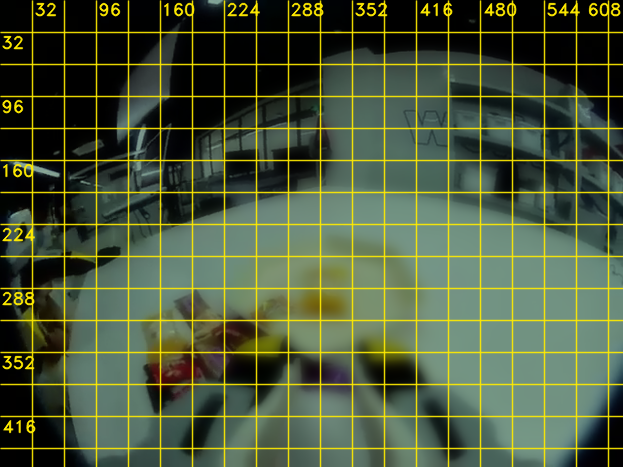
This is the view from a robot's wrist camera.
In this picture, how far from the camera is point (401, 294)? ~21 centimetres
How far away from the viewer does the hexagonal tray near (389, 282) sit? ~24 centimetres
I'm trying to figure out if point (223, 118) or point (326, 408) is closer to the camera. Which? point (326, 408)
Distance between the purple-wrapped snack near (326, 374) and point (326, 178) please ~271 centimetres
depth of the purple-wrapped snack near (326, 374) ~13 centimetres
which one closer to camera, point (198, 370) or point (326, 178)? point (198, 370)
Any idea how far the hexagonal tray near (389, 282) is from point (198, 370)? ~23 centimetres
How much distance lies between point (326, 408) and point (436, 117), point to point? ~271 centimetres
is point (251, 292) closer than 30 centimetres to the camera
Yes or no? yes
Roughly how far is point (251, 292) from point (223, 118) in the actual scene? ~545 centimetres
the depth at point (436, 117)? ~178 centimetres
